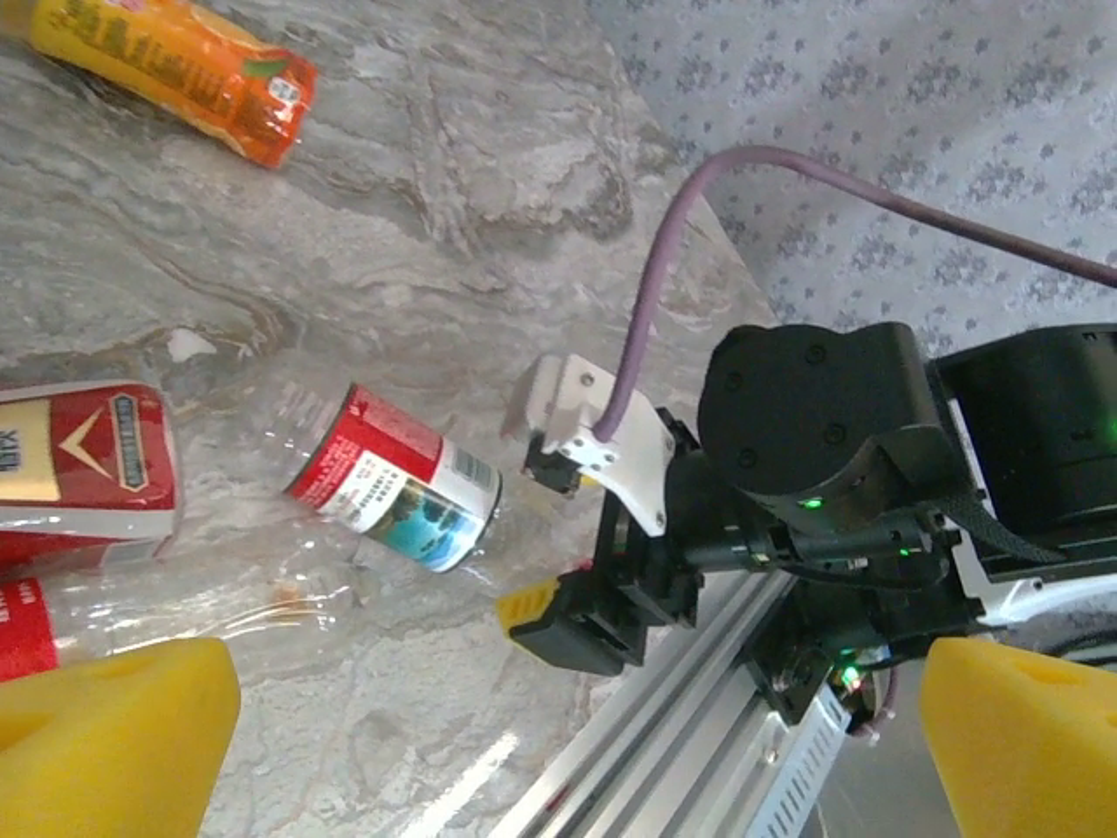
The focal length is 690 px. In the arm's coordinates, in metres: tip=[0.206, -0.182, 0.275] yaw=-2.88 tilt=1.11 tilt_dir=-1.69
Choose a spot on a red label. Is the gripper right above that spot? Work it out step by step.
Red label: at (28, 653)
Going straight down, the gripper lands at: (188, 772)
Offset right in the picture ~ -0.066 m
Offset up in the picture ~ 0.028 m
Picture right, in the arm's axes = (cos(yaw), sin(yaw)) = (cos(-2.88), sin(-2.88)) = (-0.966, -0.259)
Picture up, in the arm's axes = (-sin(yaw), cos(yaw)) = (0.259, -0.966)
Move = offset right * picture right + offset up * picture up = -0.066 * (-0.966, -0.259) + 0.028 * (0.259, -0.966) = (0.071, -0.010) m
New position = tip + move = (0.206, -0.182) + (0.071, -0.010) = (0.277, -0.192) m
Distance to move = sqrt(0.071**2 + (-0.010)**2) = 0.072 m
Lined up (within 0.02 m)? 0.072 >= 0.02, so no
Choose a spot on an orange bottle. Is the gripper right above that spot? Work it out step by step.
Orange bottle: at (238, 88)
Going straight down, the gripper lands at: (188, 772)
Offset right in the picture ~ -0.072 m (measured parallel to the ground, though from here the point appears right of the landing spot)
Offset up in the picture ~ 0.318 m
Picture right, in the arm's axes = (cos(yaw), sin(yaw)) = (cos(-2.88), sin(-2.88)) = (-0.966, -0.259)
Picture up, in the arm's axes = (-sin(yaw), cos(yaw)) = (0.259, -0.966)
Move = offset right * picture right + offset up * picture up = -0.072 * (-0.966, -0.259) + 0.318 * (0.259, -0.966) = (0.152, -0.289) m
New position = tip + move = (0.206, -0.182) + (0.152, -0.289) = (0.358, -0.471) m
Distance to move = sqrt(0.152**2 + (-0.289)**2) = 0.327 m
Lined up (within 0.02 m)? 0.327 >= 0.02, so no
